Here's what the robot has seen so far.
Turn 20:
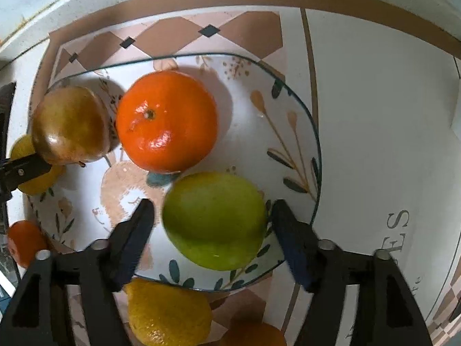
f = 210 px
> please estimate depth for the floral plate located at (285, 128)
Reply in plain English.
The range from the camera to the floral plate located at (285, 128) is 12.5 centimeters.
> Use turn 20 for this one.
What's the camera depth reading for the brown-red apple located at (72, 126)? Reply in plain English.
The brown-red apple located at (72, 126) is at a depth of 11.4 centimeters.
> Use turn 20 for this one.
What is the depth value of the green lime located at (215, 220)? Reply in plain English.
Relative to the camera, the green lime located at (215, 220) sits at a depth of 9.2 centimeters.
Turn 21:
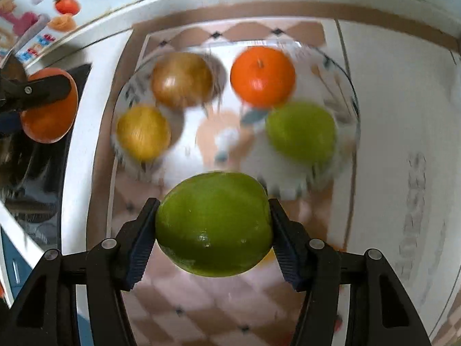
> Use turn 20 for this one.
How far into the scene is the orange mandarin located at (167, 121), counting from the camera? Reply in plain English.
The orange mandarin located at (167, 121) sits 10.4 centimeters from the camera.
